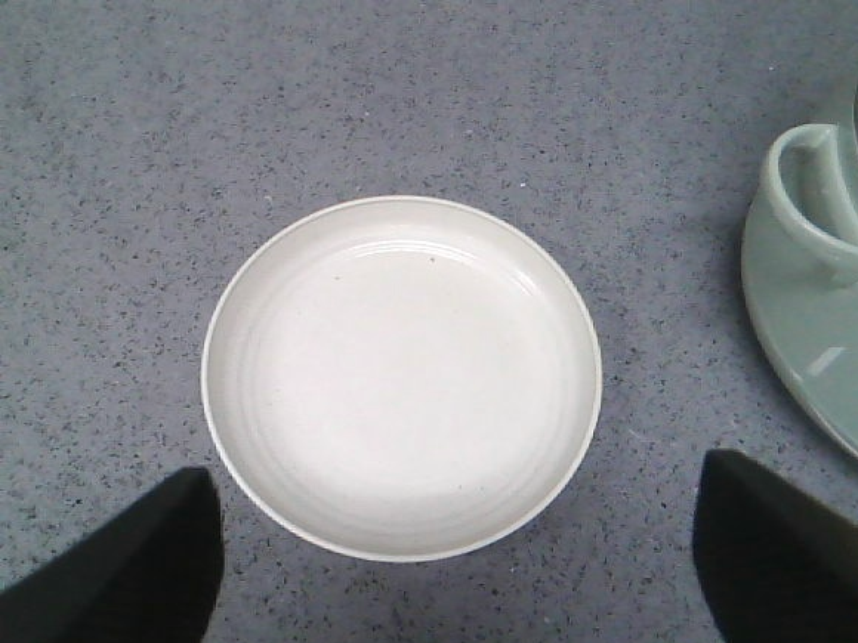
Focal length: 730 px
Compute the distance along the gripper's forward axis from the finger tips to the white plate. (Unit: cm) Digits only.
24.1
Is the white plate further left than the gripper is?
yes
